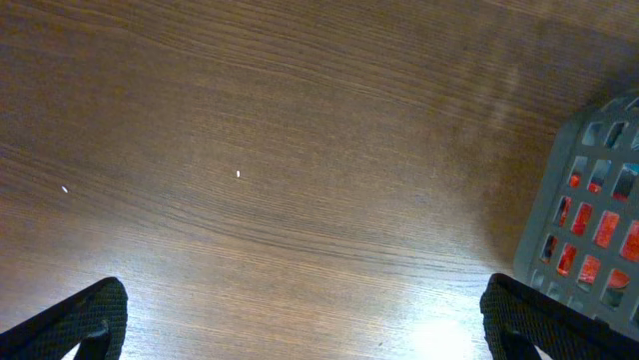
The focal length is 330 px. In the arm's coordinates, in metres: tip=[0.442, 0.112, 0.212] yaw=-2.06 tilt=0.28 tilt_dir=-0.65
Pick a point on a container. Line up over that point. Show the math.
Container: at (589, 201)
Spot straight below the gripper: (310, 174)
Error right in the picture ≈ 0.232 m
Error up in the picture ≈ -0.014 m
Picture right, in the arm's axes = (cos(yaw), sin(yaw)) = (cos(-2.06), sin(-2.06)) = (-0.470, -0.883)
Picture up, in the arm's axes = (-sin(yaw), cos(yaw)) = (0.883, -0.470)
Move = error right * picture right + error up * picture up = 0.232 * (-0.470, -0.883) + (-0.014) * (0.883, -0.470) = (-0.121, -0.198) m
New position = tip + move = (0.442, 0.112) + (-0.121, -0.198) = (0.321, -0.086) m
Length of the move = sqrt((-0.121)^2 + (-0.198)^2) = 0.232 m
Lined up already (within 0.02 m)? 0.232 >= 0.02, so no
